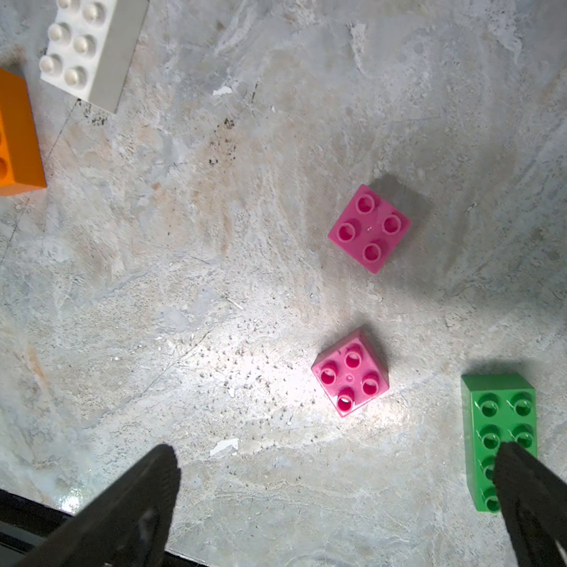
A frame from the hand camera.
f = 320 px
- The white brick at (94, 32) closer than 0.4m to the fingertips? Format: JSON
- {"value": true}
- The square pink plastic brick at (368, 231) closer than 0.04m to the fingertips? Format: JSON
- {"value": false}
